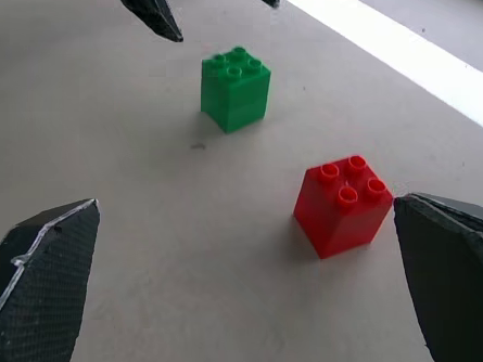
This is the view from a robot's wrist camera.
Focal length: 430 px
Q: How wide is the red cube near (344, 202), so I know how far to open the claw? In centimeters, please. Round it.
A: My estimate is 5 centimeters.
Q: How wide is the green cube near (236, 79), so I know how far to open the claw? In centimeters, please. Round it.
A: My estimate is 4 centimeters.
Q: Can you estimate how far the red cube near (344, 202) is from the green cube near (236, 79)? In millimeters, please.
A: Best guess: 99 millimeters.
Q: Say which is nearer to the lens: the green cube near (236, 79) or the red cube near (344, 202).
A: Going with the red cube.
